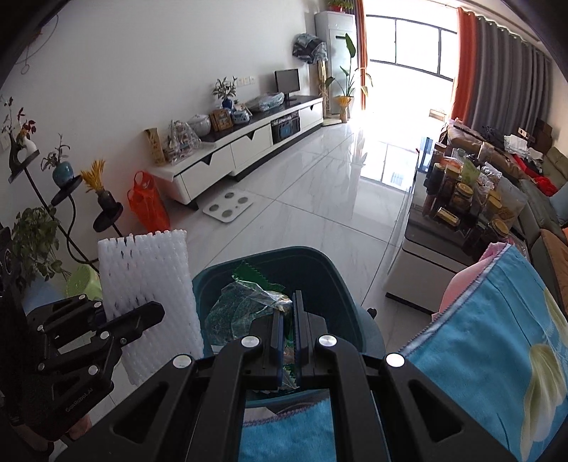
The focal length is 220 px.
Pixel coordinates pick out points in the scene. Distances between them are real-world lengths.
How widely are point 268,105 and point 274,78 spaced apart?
55.0 centimetres

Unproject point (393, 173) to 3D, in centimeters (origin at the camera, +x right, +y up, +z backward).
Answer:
(98.2, 66.1, -174.1)

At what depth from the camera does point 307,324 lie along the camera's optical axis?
9.4 cm

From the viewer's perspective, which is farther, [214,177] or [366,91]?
[366,91]

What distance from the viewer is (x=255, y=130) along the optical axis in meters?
1.65

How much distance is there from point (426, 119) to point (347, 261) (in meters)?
3.36

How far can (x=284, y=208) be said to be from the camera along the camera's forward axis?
4.772 feet

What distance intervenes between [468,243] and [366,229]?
2.263ft

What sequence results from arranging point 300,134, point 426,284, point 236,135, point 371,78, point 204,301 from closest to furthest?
point 204,301, point 426,284, point 236,135, point 300,134, point 371,78

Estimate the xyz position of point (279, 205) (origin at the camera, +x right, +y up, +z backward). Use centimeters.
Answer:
(-4.1, 28.3, -148.3)

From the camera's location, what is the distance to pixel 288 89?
2112mm

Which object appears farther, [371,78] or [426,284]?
[371,78]

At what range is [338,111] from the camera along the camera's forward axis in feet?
8.73

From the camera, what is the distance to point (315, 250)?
0.970 ft

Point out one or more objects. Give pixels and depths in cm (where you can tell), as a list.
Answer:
- teal bin (330, 284): 28.7 cm
- crumpled clear-and-green plastic wrapper (244, 302)

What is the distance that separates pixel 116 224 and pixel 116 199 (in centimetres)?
19.7

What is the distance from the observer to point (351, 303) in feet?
0.83

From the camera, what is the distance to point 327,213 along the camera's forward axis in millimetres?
1401
